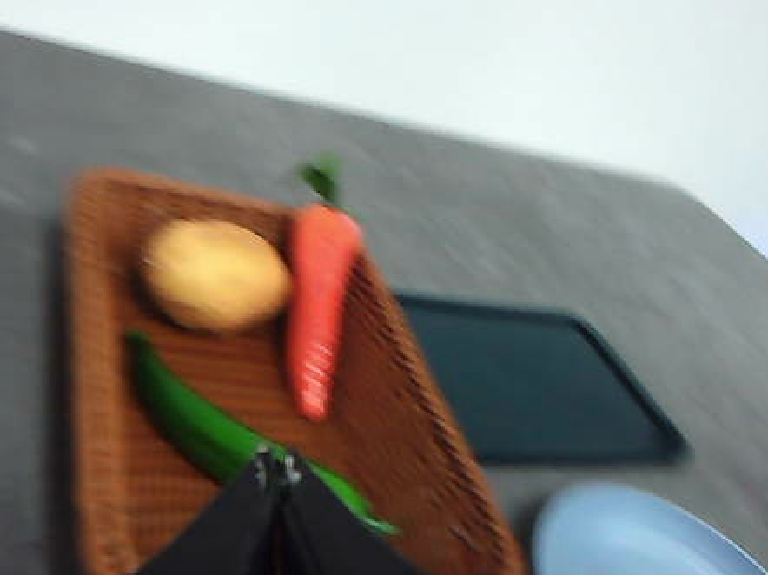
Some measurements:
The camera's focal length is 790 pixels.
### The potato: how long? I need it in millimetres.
89 mm

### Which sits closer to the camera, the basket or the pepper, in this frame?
the basket

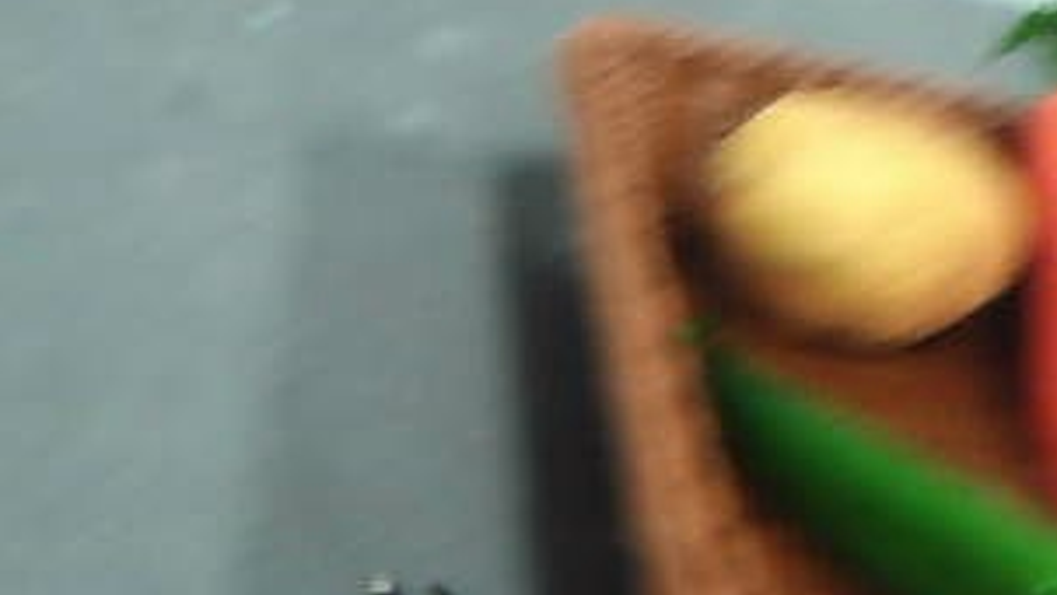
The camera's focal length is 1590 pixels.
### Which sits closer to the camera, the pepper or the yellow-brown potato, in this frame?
the pepper

